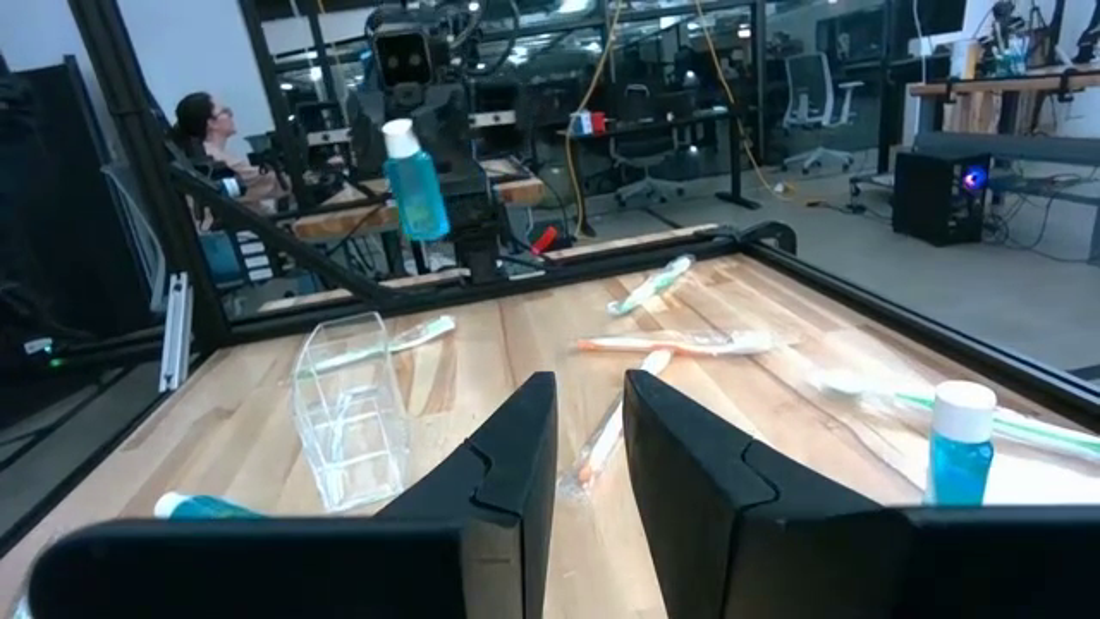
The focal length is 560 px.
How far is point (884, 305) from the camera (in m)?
0.534
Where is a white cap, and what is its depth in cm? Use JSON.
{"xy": [965, 406], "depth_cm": 24.3}
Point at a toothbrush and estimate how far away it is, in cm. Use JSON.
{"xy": [1021, 429], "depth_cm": 34.9}
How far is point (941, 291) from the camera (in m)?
2.510
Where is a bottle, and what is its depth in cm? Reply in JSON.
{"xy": [959, 449], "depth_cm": 24.7}
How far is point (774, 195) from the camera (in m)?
4.555
